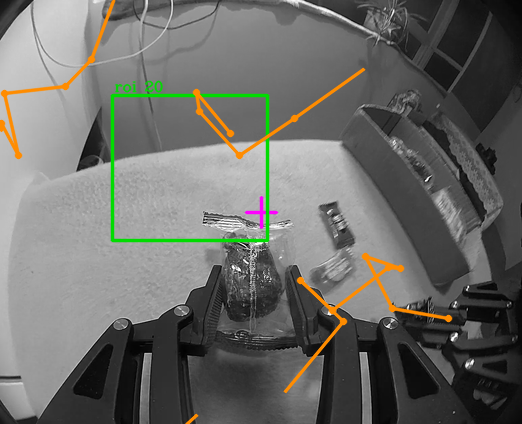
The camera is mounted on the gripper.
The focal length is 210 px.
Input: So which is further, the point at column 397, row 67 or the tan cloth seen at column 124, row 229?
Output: point at column 397, row 67
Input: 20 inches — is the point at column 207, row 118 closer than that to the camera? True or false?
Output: false
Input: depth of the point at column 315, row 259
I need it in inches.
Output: 6.7
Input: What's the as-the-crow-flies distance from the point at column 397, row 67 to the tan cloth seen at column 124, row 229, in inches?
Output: 38.7
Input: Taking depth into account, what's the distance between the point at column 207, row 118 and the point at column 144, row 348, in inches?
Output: 25.9
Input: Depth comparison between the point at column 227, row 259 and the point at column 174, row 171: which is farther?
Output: point at column 174, row 171
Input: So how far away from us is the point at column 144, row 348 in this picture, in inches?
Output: 2.4
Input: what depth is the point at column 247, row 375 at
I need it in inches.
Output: 4.4
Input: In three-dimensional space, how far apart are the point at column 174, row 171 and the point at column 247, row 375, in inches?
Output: 7.2
